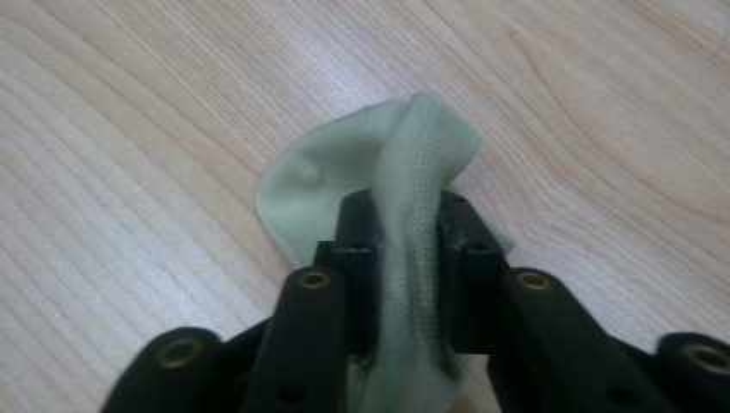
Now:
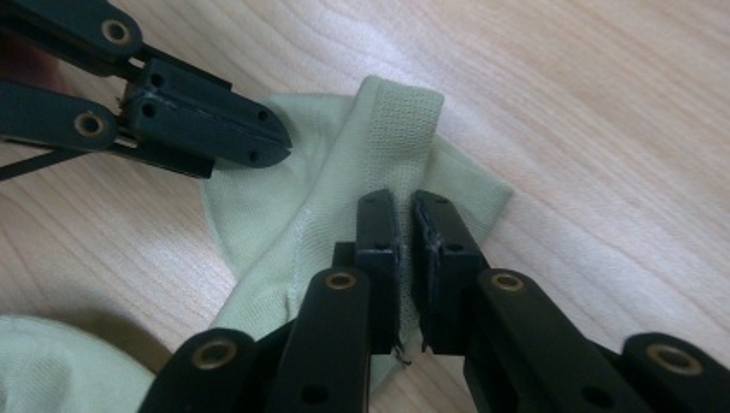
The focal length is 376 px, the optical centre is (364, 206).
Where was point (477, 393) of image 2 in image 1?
on the gripper
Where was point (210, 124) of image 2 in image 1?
moved
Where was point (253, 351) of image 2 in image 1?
on the gripper
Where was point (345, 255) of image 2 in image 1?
on the gripper
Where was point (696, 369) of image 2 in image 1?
on the gripper
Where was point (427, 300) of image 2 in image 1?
on the gripper
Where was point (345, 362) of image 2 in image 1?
on the gripper
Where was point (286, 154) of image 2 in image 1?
moved
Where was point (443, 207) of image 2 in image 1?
on the gripper
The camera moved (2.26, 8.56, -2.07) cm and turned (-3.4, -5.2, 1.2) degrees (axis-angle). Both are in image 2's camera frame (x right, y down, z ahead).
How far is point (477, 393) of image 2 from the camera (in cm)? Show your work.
Same point in image 1: it moves with the camera, so can't triangulate
Depth ≈ 7.1 cm
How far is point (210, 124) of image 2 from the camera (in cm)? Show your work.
Same point in image 1: it moved, so can't triangulate
Depth ≈ 9.8 cm
